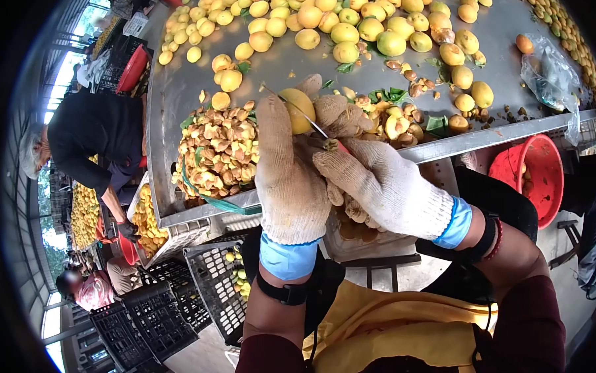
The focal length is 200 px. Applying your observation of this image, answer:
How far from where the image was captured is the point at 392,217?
0.158m

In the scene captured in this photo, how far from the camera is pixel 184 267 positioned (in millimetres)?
1126

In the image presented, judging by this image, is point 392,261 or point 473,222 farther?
point 392,261

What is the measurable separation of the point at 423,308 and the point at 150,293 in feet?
3.430

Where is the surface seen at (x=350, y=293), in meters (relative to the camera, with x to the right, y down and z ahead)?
(0.101, 0.214, 0.357)

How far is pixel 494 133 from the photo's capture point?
0.639 ft

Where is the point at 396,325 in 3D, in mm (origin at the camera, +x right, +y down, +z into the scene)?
(163, 239, 255)

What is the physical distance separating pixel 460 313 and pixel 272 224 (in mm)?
352

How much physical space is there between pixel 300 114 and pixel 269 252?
139mm

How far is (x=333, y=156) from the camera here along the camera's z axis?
0.527 ft

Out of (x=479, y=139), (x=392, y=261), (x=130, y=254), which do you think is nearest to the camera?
(x=479, y=139)

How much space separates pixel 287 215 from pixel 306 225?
0.92 inches

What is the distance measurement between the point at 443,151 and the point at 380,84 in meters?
0.167

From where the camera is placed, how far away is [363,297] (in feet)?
1.178

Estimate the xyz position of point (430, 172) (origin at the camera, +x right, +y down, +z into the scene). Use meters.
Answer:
(0.381, -0.043, 0.494)

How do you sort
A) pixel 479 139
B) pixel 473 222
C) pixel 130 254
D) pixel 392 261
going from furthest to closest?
pixel 130 254
pixel 392 261
pixel 479 139
pixel 473 222

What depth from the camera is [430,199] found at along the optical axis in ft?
0.502

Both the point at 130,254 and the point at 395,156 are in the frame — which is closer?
the point at 395,156

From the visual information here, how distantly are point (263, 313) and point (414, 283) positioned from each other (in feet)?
2.371

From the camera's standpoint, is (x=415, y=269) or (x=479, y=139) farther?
(x=415, y=269)

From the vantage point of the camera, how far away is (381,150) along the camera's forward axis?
0.166 metres

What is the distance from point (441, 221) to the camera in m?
0.146

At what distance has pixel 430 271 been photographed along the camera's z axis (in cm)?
63.9
